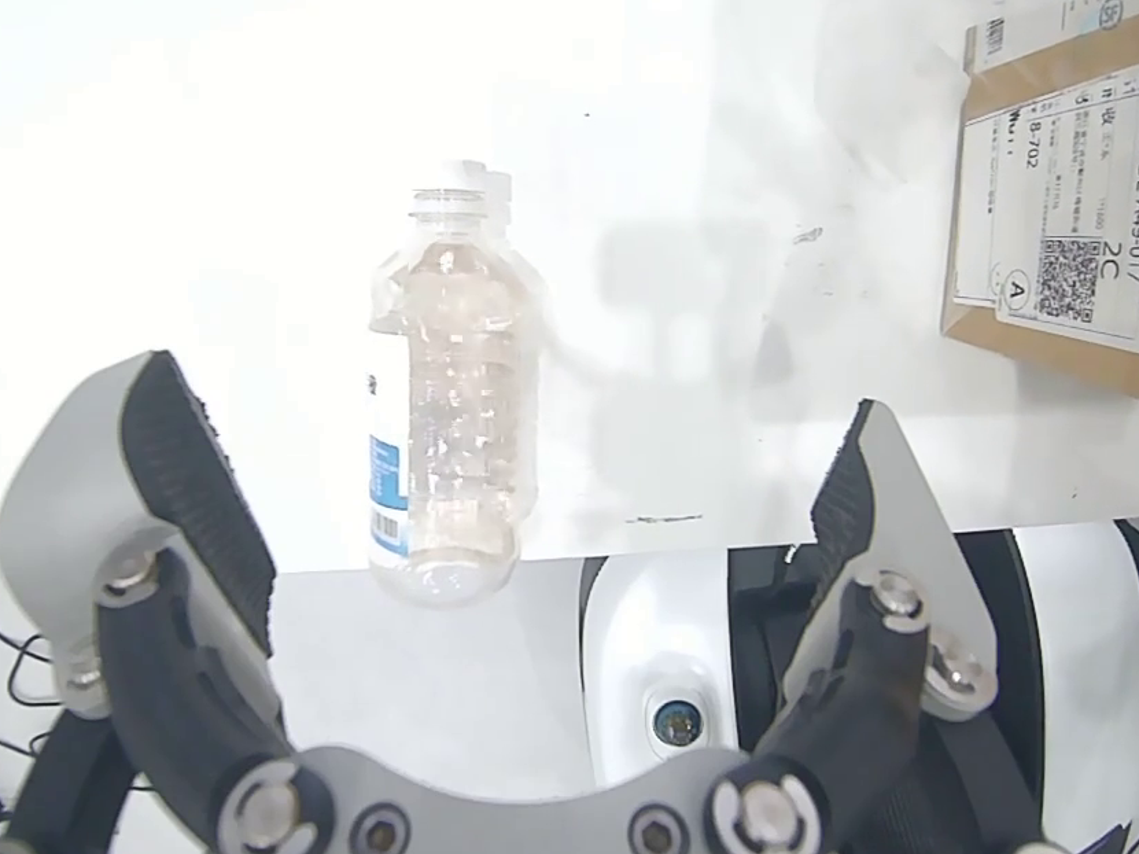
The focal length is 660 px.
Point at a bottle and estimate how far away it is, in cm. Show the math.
Location: (449, 320)
Edge pixels: (443, 605), (453, 164)
Size in pixels = √((453 - 443)² + (605 - 164)²) = 441 px
True size ≈ 18.9 cm
Distance from the camera = focal length × true size / size in pixels = 660 × 18.9 / 441 = 28.3 cm
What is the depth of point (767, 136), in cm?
28.0
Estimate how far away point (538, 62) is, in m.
0.280
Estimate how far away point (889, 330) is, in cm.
29.3
